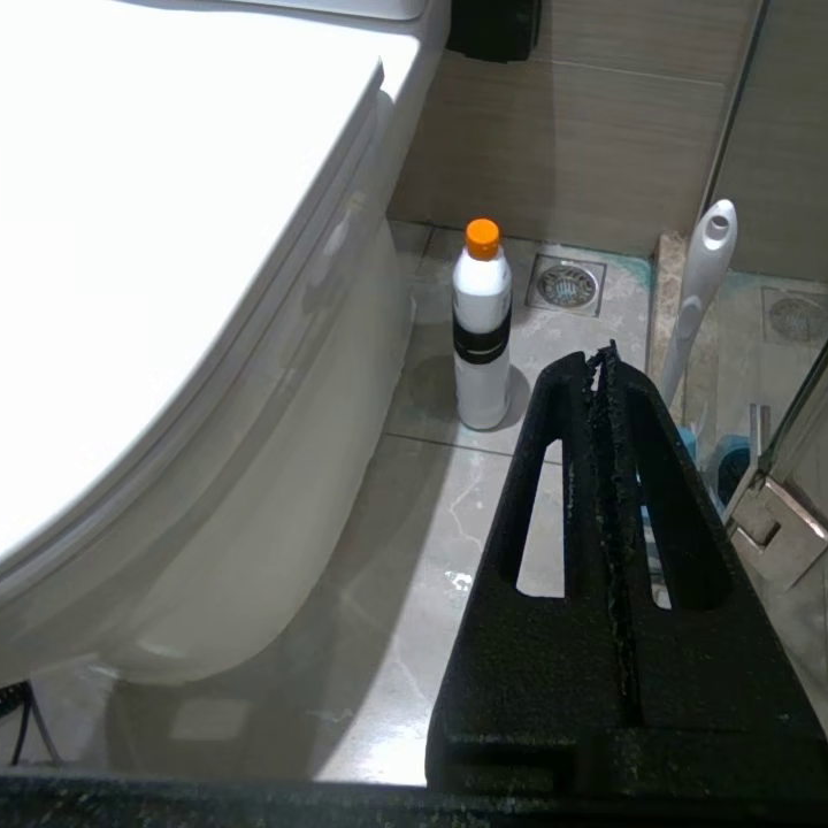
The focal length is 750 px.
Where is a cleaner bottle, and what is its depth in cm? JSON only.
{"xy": [481, 326], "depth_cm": 74.1}
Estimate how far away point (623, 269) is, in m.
1.055
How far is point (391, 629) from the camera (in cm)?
75.2
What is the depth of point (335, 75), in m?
0.525
